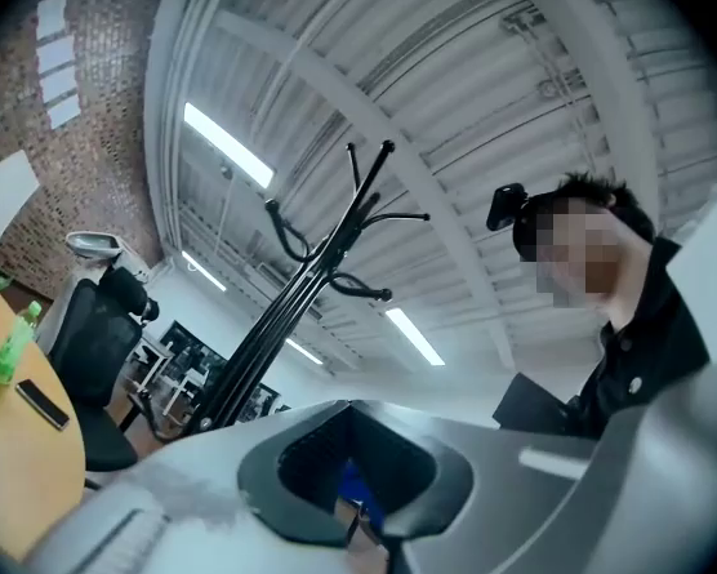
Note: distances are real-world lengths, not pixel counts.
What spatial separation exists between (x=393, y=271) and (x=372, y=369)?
2.83 m

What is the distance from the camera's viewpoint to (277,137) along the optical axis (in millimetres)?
1671

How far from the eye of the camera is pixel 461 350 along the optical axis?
3076mm

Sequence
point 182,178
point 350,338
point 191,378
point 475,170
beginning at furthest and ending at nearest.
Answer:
point 350,338
point 182,178
point 191,378
point 475,170

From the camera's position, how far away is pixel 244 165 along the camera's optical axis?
1.34 meters

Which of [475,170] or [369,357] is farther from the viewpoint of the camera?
[369,357]

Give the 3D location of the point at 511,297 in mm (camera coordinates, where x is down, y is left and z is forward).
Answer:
(90, -1816, 1994)

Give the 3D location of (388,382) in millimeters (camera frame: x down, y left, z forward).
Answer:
(1985, -652, 3754)

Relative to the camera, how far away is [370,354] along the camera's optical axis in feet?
14.67

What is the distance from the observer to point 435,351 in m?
2.23

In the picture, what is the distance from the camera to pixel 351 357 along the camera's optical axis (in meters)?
4.62

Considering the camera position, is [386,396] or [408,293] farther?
[386,396]

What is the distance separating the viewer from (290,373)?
16.621 ft

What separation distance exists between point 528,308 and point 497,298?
1.507ft

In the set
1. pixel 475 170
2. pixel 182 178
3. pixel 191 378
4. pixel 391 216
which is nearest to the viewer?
pixel 391 216

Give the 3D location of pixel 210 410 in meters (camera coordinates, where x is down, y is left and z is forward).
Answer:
(0.139, 0.168, 0.160)

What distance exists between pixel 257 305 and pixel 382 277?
12.557 ft

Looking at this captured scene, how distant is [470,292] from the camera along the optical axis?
2229mm

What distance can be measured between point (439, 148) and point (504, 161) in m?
0.53

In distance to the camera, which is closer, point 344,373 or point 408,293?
point 408,293

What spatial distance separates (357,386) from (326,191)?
13.385 ft

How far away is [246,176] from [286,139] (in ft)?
2.73

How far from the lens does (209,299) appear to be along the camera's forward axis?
4.28 metres
